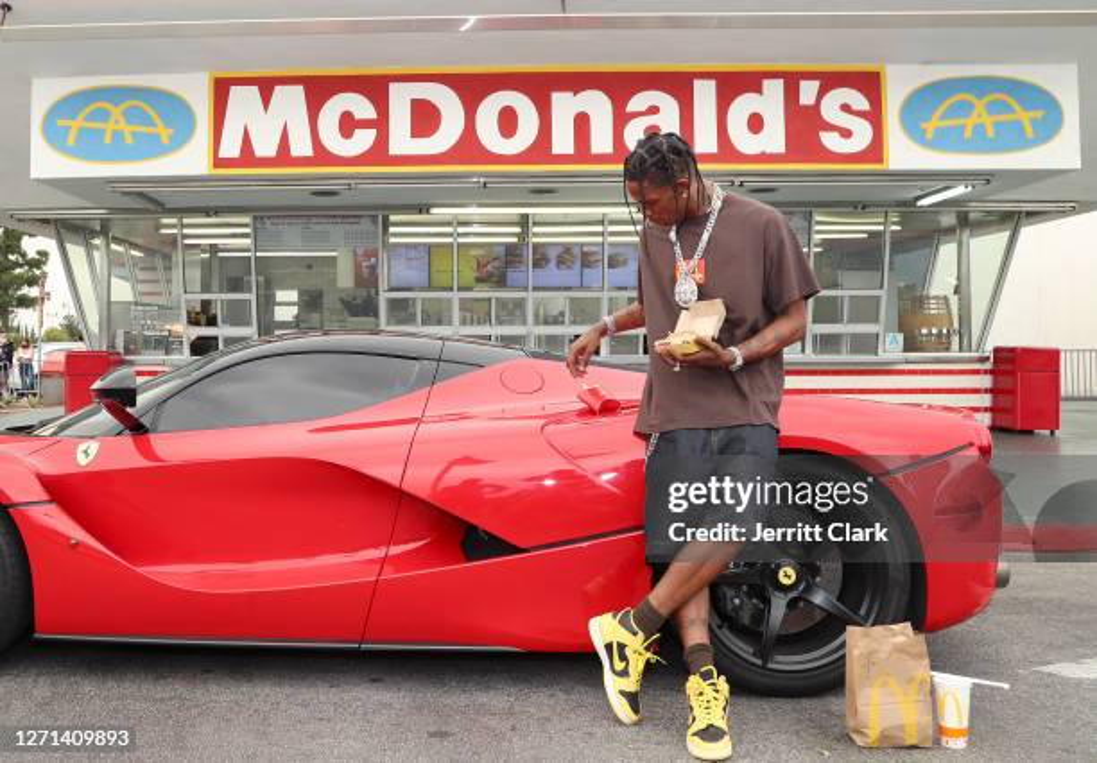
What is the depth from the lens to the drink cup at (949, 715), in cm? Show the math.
Opposite edges: (950, 674), (950, 749)
Actual size parallel to the image plane ≈ 21.0 cm
Apparent size = 749 - 674 = 75 px
Focal length ≈ 960 px
Distance = focal length × actual size / apparent size = 960 × 21.0 / 75 = 268.8 cm
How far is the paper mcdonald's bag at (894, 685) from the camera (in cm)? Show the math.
Opposite edges: (889, 624), (889, 748)
Actual size parallel to the image plane ≈ 34.6 cm
Apparent size = 748 - 624 = 124 px
Distance = focal length × actual size / apparent size = 960 × 34.6 / 124 = 267.9 cm
